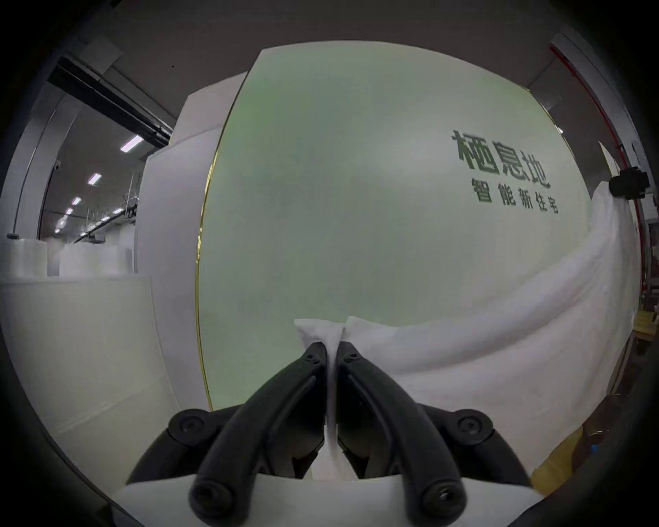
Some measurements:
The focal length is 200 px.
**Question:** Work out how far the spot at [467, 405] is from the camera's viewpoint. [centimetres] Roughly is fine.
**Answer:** 19 centimetres

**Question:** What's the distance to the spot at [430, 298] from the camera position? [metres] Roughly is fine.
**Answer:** 0.21 metres

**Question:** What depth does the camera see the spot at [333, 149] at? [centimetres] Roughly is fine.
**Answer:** 25 centimetres

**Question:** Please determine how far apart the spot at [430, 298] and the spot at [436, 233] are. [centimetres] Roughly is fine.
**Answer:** 8 centimetres

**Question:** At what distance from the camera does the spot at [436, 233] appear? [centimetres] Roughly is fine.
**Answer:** 23 centimetres

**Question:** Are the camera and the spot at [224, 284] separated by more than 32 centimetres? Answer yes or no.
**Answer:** no

